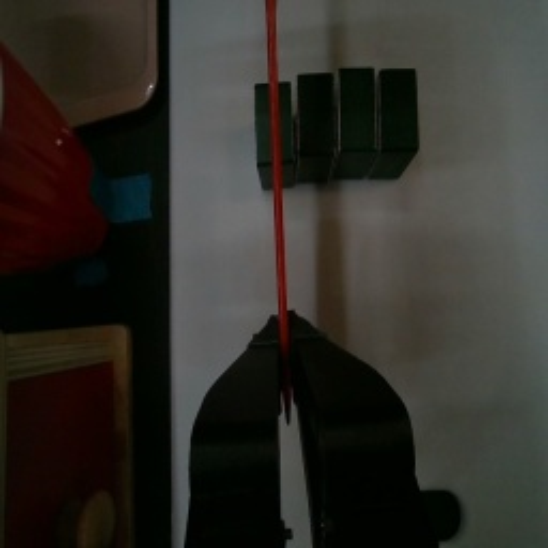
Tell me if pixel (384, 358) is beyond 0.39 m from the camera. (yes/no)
No
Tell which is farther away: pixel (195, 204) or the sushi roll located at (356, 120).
Pixel (195, 204)
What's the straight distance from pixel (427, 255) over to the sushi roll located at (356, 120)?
About 0.078 m
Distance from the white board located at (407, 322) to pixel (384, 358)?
About 0.022 m
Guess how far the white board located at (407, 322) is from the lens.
About 0.206 m
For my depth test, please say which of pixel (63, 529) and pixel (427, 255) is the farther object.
Pixel (427, 255)
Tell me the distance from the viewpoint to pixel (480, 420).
About 0.199 m
